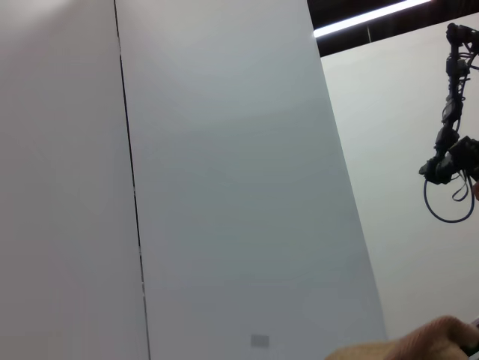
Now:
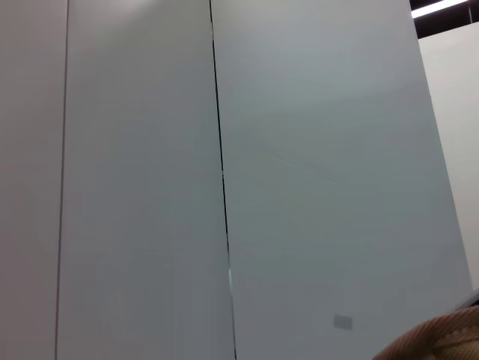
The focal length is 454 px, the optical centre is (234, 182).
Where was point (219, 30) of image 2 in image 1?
[127, 42]
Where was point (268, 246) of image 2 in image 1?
[183, 264]
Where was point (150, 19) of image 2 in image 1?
[50, 28]
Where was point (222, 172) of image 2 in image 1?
[134, 188]
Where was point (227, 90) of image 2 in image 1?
[137, 103]
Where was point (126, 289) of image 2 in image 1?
[23, 324]
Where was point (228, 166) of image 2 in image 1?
[140, 183]
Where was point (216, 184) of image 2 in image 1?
[127, 201]
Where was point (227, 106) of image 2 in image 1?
[138, 121]
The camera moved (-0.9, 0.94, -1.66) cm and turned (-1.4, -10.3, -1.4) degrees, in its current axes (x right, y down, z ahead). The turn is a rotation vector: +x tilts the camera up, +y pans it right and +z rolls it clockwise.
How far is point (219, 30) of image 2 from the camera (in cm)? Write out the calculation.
Match in image 1: (127, 42)
Lens distortion: small
With the camera's turn undone = (127, 42) rotated by (1.4, 10.3, 1.4) degrees = (214, 32)
Shift in x = 214 − 219 = -5 px, too small to triangulate
Depth by eye ≈ 106.7 cm
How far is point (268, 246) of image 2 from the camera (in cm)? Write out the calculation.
Match in image 1: (183, 264)
Lens distortion: small
With the camera's turn undone = (183, 264) rotated by (1.4, 10.3, 1.4) degrees = (263, 252)
Shift in y = 252 − 246 = 6 px, too small to triangulate
Depth by eye ≈ 86.2 cm
